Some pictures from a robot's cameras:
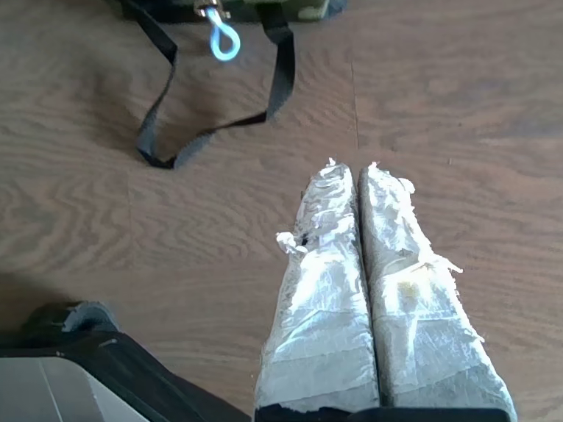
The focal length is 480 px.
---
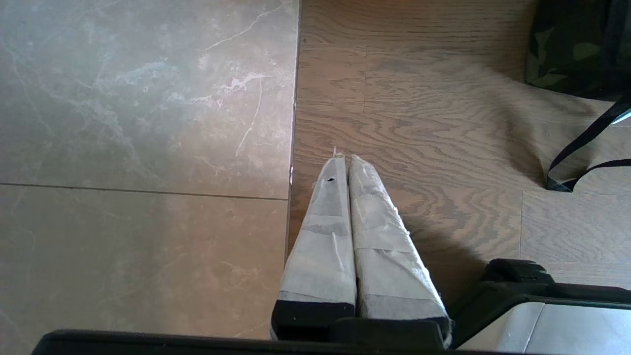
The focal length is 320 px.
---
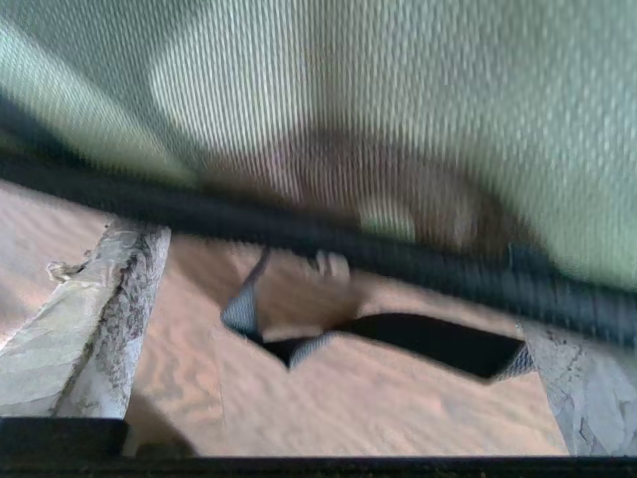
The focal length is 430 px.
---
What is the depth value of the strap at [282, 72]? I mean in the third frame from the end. approximately 54.1cm
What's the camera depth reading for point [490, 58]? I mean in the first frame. approximately 55.8cm
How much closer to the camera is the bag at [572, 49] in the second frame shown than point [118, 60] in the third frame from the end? 14.1cm
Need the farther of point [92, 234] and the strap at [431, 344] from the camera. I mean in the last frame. point [92, 234]
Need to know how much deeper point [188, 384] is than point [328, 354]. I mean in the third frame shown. approximately 8.4cm
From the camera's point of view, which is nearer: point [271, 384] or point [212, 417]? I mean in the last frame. point [271, 384]
